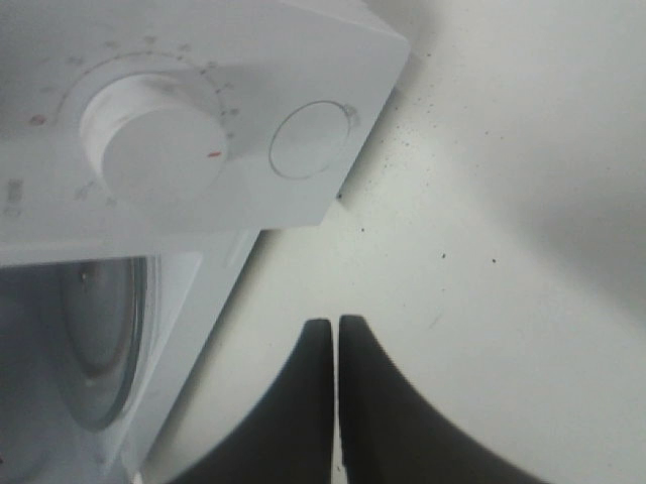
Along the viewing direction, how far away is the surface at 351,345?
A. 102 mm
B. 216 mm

A.

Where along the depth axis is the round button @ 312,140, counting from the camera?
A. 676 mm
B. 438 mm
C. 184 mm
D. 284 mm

C.

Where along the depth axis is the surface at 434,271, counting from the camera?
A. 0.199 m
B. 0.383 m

A.

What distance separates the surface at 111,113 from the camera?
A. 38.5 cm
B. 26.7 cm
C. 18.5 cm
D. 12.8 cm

D.

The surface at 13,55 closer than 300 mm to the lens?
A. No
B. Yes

B.

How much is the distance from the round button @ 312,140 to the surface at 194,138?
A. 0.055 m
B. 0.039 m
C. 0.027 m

A.

